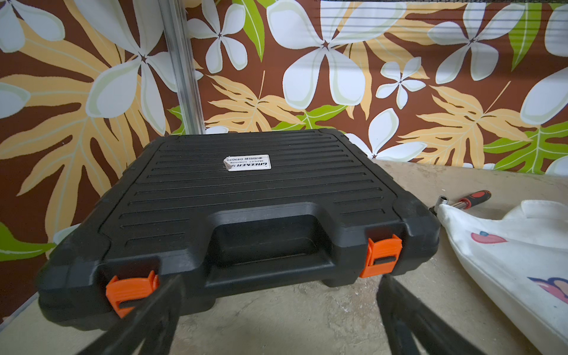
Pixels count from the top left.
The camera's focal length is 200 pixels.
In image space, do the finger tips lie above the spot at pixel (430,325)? Yes.
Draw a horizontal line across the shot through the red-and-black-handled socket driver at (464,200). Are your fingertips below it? Yes.
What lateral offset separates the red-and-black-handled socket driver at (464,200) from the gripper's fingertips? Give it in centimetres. 30.3 cm right.
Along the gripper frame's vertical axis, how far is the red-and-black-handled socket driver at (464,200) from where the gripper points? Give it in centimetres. 9.7 cm down.
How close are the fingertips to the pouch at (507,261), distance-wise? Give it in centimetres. About 27.0 cm.
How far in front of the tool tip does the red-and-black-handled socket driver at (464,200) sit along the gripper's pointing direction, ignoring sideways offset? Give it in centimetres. About 21.3 cm.
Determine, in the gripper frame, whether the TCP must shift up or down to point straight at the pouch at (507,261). Down.
